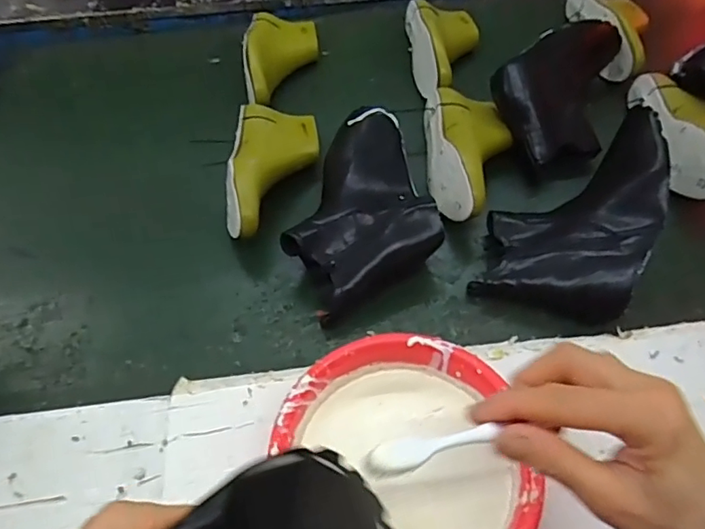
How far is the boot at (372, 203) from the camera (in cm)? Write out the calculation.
Edge pixels: (337, 130), (411, 272)
Physical size ≈ 18.8 cm
Apparent size = √((411 - 337)² + (272 - 130)²) = 160 px
Focal length ≈ 540 px
Depth = focal length × physical size / apparent size = 540 × 18.8 / 160 = 63.5 cm
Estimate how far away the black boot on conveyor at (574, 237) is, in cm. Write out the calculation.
Edge pixels: (641, 106), (579, 320)
Physical size ≈ 24.2 cm
Apparent size = √((641 - 579)² + (320 - 106)²) = 223 px
Depth = focal length × physical size / apparent size = 540 × 24.2 / 223 = 58.6 cm
